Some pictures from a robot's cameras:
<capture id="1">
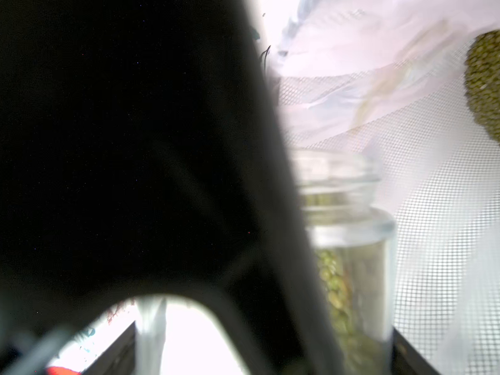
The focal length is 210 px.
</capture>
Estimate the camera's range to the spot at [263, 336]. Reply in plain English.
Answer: Around 7.0cm.
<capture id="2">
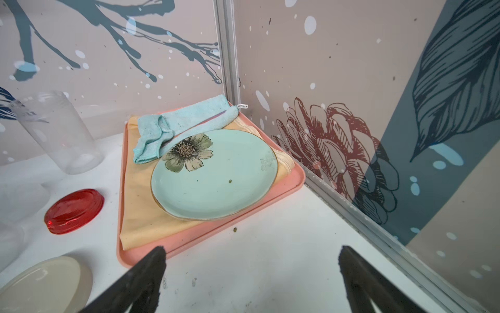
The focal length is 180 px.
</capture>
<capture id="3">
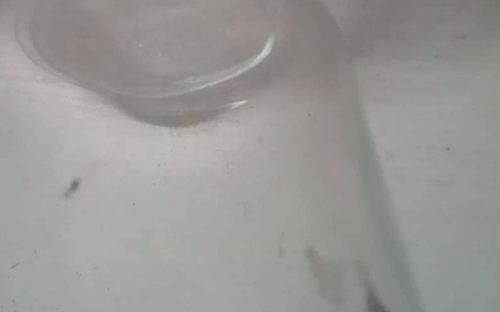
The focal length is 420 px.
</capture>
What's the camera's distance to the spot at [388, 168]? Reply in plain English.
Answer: Roughly 15.9cm from the viewpoint.
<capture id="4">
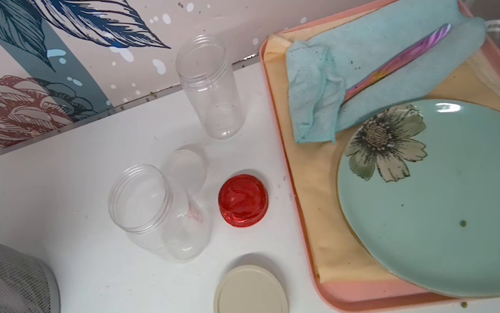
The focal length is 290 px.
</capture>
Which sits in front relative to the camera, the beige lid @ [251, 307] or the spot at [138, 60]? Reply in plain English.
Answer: It's the beige lid @ [251, 307].
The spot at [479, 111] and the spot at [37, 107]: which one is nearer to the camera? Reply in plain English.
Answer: The spot at [479, 111], by the look of it.
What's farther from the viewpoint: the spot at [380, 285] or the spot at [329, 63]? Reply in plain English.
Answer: Probably the spot at [329, 63].
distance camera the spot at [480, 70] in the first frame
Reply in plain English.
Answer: The depth is 19.0cm.
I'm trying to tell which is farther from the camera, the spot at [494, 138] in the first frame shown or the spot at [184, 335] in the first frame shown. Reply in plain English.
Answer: The spot at [494, 138] in the first frame shown, by depth.
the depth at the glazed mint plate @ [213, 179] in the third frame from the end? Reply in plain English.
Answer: Close to 28.2cm.
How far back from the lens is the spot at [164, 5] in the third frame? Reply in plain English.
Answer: The depth is 10.5cm.
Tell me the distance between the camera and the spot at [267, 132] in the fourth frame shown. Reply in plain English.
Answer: Approximately 42.2cm.
